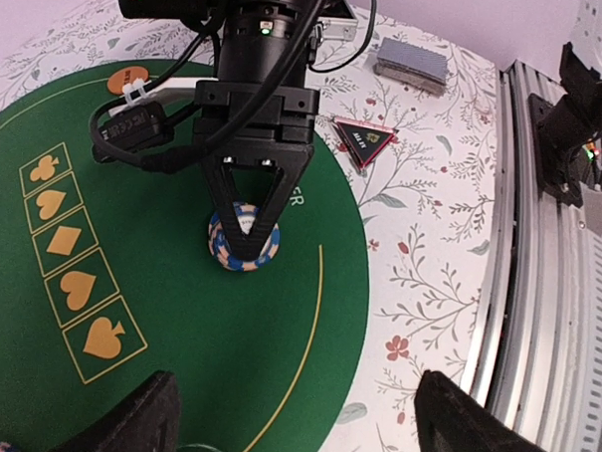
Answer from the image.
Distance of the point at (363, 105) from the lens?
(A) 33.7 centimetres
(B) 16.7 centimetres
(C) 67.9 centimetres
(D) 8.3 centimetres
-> A
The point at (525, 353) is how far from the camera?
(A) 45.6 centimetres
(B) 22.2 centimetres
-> B
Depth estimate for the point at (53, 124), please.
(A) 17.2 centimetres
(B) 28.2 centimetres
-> B
